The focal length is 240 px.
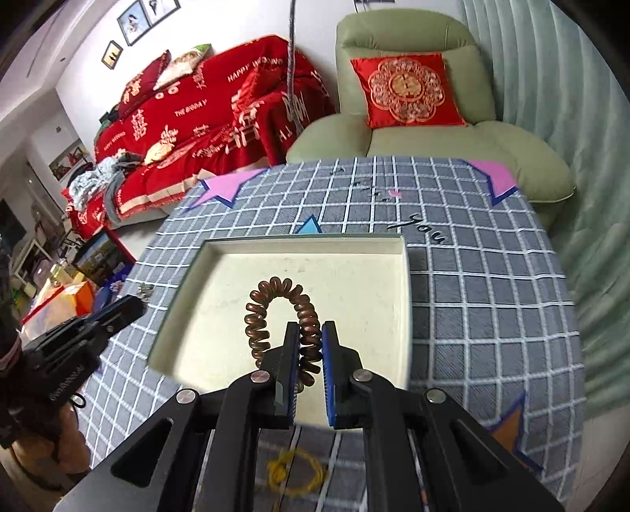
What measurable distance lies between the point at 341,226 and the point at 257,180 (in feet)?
0.841

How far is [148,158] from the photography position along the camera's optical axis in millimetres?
1386

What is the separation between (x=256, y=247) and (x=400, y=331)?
0.221 metres

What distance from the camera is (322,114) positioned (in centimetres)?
117.8

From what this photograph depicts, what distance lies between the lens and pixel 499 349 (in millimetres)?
186

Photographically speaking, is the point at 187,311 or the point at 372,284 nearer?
the point at 372,284

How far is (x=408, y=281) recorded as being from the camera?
0.230m

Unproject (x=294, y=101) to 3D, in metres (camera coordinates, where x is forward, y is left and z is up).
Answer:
(0.860, 0.060, 0.723)

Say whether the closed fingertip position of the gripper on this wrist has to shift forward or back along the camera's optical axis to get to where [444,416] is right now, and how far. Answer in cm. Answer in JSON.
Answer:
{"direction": "back", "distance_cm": 7.8}

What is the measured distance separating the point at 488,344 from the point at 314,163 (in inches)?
18.16

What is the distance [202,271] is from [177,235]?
0.566 feet

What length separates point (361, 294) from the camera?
0.270 meters

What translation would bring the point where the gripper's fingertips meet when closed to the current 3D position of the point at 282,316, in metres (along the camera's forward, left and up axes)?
(0.145, 0.031, -0.018)

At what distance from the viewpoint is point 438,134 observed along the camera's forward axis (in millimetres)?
670

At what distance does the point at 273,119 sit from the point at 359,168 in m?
0.558

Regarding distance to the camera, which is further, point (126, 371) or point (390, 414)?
point (126, 371)

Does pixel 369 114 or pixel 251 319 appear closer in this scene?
pixel 251 319

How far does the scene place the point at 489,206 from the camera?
30.3cm

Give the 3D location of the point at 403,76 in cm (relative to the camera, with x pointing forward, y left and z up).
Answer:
(68.1, -37.5, 76.6)

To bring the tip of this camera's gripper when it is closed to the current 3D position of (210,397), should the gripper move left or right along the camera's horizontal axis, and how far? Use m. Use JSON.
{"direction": "left", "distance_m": 0.033}

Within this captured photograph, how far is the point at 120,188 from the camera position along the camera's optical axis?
128.8 cm

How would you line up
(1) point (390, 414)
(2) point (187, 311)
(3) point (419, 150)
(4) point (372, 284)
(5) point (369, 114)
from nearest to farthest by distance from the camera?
(1) point (390, 414) < (4) point (372, 284) < (2) point (187, 311) < (3) point (419, 150) < (5) point (369, 114)

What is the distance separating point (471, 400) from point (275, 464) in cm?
19.5

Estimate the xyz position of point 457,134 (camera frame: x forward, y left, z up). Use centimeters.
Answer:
(64.7, -53.4, 48.3)

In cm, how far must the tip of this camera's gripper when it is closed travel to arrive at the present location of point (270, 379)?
5.6

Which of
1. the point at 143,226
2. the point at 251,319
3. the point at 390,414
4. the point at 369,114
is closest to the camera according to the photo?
the point at 390,414

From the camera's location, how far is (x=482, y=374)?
0.585 feet
